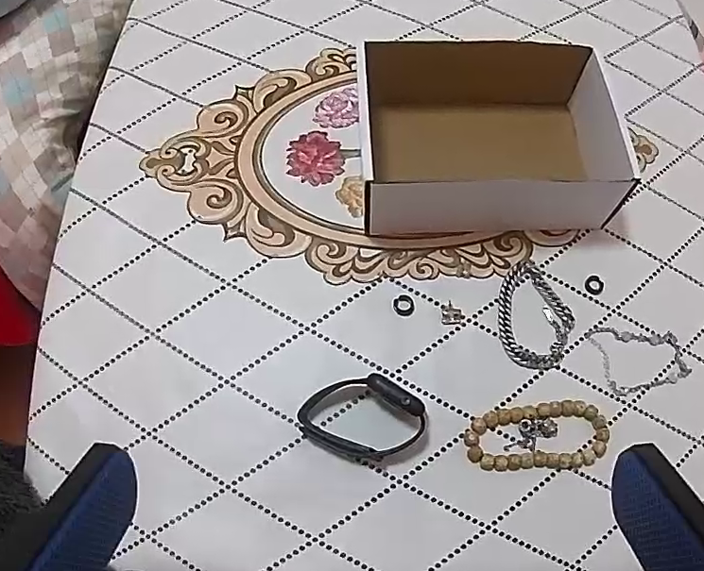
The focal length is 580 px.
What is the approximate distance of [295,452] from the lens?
1.130ft

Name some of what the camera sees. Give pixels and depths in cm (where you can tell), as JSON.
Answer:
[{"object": "tiny charm", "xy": [450, 310], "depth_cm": 37.5}, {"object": "table", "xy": [215, 394], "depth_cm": 35.8}, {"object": "thin silver bracelet", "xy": [636, 358]}, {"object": "thick silver chain", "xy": [535, 318]}, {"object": "open cardboard box", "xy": [492, 148], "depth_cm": 41.8}, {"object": "black band", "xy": [362, 422]}]

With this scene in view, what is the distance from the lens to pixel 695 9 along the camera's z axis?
800 millimetres

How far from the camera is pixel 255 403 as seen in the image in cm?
35.6

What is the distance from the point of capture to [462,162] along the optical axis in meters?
0.413

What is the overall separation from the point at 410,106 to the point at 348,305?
0.168 metres

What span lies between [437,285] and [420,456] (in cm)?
11.3

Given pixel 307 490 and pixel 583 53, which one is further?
pixel 583 53

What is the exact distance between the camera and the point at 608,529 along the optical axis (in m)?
0.322

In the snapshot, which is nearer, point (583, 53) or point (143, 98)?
point (583, 53)

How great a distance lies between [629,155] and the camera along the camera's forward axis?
0.339 meters

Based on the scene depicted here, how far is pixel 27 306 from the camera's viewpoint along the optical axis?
20.76 inches

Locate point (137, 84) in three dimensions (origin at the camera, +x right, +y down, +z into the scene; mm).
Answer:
(-185, -171, 451)

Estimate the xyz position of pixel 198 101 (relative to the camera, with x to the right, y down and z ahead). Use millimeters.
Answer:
(-125, -149, 442)

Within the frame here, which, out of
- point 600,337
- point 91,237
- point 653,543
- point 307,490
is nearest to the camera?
point 653,543

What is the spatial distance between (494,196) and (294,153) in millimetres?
155

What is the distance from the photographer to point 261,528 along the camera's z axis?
327mm

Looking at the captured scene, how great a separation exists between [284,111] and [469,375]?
243 mm
